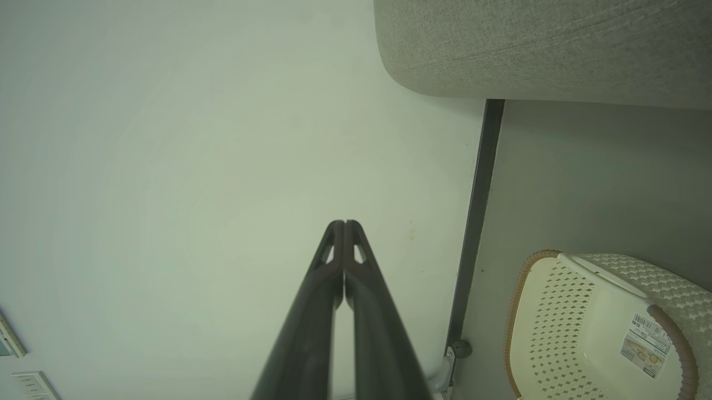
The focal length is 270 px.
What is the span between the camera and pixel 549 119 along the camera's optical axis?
532mm

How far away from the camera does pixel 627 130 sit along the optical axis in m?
0.40

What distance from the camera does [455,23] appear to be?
0.23 m

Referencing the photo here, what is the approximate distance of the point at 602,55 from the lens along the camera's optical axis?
141mm

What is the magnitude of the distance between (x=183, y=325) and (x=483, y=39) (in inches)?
33.54

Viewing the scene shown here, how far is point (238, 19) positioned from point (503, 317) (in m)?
0.90

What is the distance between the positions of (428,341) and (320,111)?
824mm

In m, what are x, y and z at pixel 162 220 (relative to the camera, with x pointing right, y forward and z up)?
(-0.422, 0.577, -0.003)

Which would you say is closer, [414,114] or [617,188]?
[617,188]

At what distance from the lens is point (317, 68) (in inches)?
21.05

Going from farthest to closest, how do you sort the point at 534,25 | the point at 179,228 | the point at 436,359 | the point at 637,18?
the point at 436,359
the point at 179,228
the point at 534,25
the point at 637,18

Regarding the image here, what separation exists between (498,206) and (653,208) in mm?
339

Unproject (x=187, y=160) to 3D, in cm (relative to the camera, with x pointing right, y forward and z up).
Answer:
(-34.3, 54.2, 11.8)

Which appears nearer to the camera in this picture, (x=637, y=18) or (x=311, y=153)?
(x=637, y=18)

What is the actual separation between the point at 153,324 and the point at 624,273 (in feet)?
3.11

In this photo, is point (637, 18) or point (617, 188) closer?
point (637, 18)

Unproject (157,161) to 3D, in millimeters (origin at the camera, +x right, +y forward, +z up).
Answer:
(-394, 526, 114)

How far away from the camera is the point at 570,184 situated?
50.4 centimetres

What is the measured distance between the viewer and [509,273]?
690mm

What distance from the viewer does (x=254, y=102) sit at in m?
0.53

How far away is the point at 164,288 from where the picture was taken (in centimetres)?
64.4

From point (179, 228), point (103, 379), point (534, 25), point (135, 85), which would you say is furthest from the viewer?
point (103, 379)

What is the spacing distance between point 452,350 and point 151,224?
0.95 meters
